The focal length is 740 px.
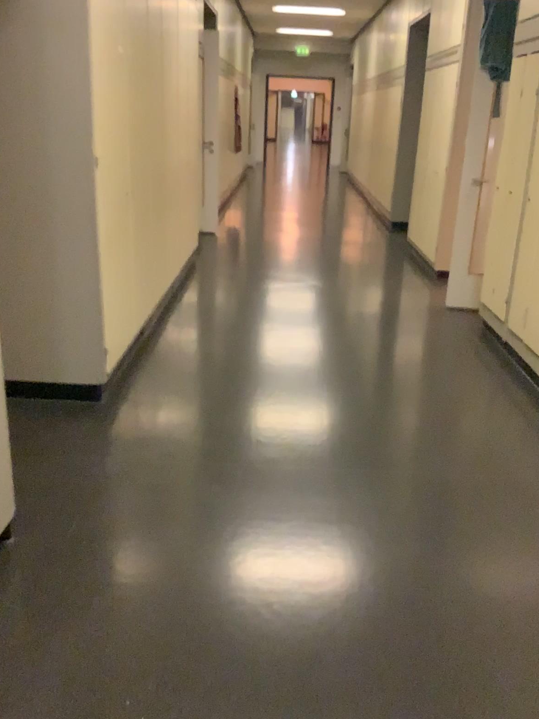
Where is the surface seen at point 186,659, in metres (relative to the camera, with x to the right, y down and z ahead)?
(-0.22, 0.80, 1.96)

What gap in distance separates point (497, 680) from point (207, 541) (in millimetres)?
1041

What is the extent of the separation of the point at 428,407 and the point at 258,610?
185 cm

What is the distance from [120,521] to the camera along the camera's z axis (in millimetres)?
2619

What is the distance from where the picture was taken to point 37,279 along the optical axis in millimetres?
3521

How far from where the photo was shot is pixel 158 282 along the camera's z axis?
4.93 m

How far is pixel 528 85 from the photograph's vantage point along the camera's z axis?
172 inches

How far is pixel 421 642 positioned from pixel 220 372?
226 cm

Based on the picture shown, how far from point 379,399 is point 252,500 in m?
1.23

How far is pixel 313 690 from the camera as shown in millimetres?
1868

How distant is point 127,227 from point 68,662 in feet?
8.67

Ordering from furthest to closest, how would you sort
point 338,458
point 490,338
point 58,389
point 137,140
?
point 490,338
point 137,140
point 58,389
point 338,458

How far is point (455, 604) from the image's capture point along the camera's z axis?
2.22m

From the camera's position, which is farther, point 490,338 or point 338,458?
point 490,338

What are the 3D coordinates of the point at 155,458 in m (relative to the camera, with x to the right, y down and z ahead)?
(-0.48, 0.42, 3.10)

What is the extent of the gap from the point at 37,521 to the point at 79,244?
1377 millimetres

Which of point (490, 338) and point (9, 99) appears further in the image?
point (490, 338)

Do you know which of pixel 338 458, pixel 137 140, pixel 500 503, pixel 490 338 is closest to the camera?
pixel 500 503

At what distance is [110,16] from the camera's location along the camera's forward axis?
3.53m

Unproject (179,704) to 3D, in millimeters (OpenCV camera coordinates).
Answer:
(-223, 853, 1807)

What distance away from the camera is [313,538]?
2.56 meters

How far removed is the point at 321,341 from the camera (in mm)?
4678

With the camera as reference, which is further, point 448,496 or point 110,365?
point 110,365
